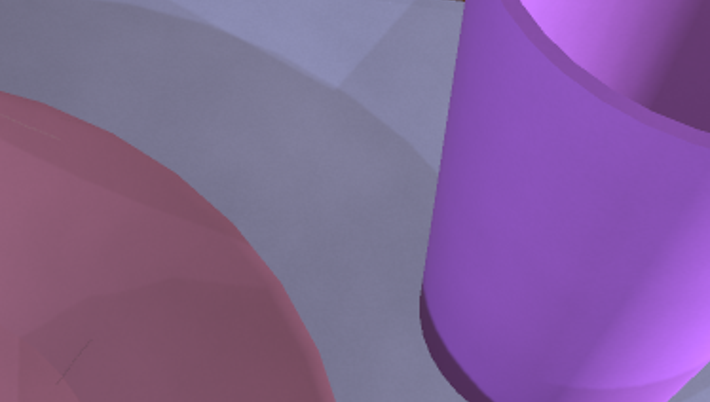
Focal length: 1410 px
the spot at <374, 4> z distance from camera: 14 in
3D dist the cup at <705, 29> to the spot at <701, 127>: 1 in
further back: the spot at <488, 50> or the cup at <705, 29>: the cup at <705, 29>
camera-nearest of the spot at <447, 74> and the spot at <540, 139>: the spot at <540, 139>
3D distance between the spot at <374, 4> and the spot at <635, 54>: 4 in
